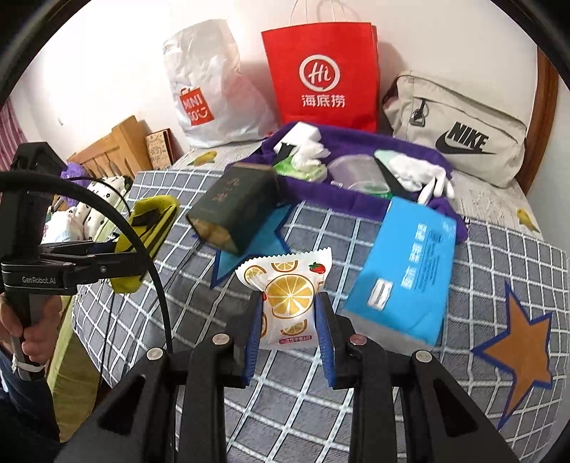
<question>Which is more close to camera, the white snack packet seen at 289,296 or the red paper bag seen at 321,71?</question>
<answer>white snack packet</answer>
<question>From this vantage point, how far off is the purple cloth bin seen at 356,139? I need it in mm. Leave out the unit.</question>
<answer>406</answer>
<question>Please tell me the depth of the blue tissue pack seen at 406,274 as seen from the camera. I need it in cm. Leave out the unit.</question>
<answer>17.0</answer>
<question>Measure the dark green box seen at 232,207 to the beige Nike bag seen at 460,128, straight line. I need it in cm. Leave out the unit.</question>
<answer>43.8</answer>
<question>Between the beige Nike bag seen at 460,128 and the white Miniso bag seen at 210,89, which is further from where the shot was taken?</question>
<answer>white Miniso bag</answer>
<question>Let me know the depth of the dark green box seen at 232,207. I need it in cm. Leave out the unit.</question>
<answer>25.6</answer>
